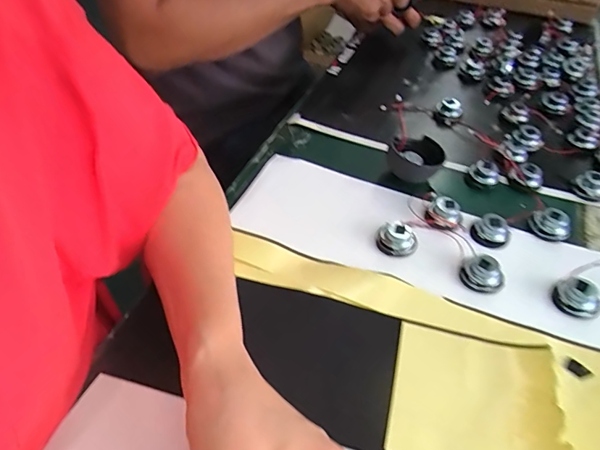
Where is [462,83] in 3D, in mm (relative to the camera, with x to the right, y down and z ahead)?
(243, -211, 642)

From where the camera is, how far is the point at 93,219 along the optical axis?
0.914ft

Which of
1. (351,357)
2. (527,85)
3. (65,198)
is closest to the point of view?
(65,198)

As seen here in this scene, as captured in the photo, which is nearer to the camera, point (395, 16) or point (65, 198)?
point (65, 198)

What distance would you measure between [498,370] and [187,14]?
50.6 cm

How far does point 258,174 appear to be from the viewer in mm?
462

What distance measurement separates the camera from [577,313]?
352mm

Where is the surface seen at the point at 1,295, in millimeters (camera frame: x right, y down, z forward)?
(-136, 32, 197)

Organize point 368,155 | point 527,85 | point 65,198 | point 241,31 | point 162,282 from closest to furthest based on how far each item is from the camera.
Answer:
point 65,198
point 162,282
point 368,155
point 241,31
point 527,85

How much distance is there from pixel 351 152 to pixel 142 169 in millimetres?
265

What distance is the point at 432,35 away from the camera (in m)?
0.715

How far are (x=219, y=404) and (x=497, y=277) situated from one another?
0.267m

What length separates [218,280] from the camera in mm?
292

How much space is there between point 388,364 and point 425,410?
0.056 m

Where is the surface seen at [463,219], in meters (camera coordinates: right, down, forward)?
(0.162, -0.005, 0.424)

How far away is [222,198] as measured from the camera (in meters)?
0.370

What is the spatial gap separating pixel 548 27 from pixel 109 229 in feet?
2.917

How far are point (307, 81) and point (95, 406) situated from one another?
620 mm

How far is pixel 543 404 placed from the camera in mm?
288

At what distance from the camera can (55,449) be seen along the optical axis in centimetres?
27.4

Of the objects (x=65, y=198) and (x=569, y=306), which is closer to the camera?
(x=65, y=198)

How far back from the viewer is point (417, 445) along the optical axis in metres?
0.277

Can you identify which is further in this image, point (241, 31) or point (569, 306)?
point (241, 31)
